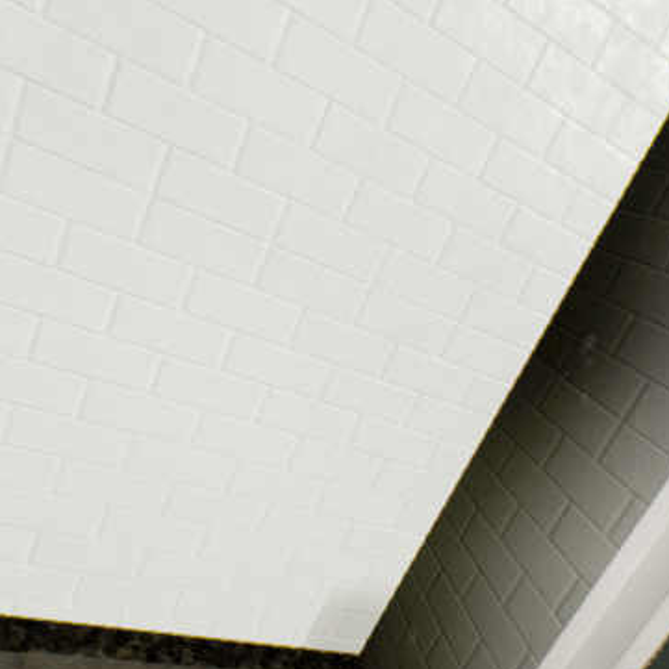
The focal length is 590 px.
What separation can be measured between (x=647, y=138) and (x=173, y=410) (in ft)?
6.79

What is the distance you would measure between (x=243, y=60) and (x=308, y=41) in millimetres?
207

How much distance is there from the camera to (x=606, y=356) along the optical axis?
2.10 metres

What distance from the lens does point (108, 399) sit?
7.04 feet

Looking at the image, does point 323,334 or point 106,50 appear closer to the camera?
point 106,50

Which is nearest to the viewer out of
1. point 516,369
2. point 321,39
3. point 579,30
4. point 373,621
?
point 321,39

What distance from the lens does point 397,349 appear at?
92.2 inches

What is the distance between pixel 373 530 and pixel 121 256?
1575 mm

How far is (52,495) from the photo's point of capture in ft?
7.29

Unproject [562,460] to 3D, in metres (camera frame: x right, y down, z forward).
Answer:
(0.85, 0.47, 2.12)

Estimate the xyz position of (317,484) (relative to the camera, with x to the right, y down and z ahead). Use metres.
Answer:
(-0.07, 0.65, 2.48)

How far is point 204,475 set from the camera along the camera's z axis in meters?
2.34

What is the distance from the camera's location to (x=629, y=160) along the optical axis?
229 cm

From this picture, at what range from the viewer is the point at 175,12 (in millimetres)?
1803

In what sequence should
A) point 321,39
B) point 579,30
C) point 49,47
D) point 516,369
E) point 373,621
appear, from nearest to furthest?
point 49,47, point 321,39, point 579,30, point 516,369, point 373,621

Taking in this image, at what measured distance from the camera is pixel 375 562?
271cm

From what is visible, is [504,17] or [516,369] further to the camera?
[516,369]

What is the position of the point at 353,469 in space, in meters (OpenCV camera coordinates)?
(0.08, 0.59, 2.49)

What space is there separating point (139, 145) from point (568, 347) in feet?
5.53

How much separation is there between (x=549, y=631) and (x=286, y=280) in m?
1.52

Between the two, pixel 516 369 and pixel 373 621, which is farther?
pixel 373 621

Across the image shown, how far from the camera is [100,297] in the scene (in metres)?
2.02

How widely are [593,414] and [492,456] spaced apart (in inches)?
21.7
